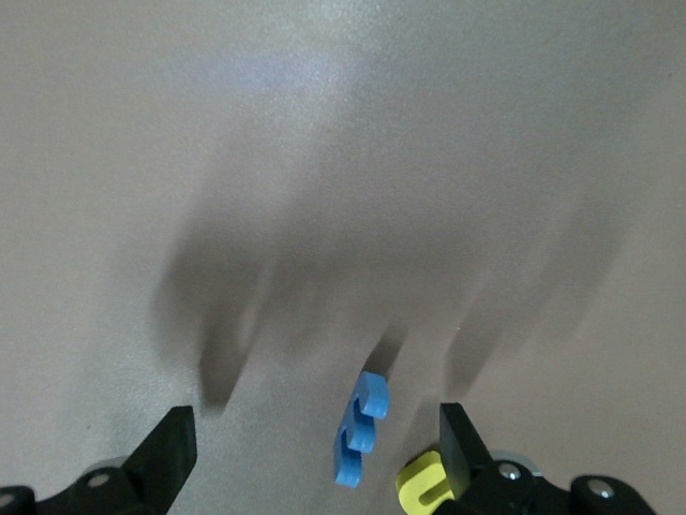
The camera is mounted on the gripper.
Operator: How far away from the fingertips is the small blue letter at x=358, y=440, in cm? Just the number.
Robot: 2.8
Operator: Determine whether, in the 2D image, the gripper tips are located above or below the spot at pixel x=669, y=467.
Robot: above
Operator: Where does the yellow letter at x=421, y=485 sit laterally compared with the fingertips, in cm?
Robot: 4.1 right
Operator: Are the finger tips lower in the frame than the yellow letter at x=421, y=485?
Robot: no
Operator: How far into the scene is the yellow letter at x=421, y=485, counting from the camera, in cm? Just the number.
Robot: 16.3
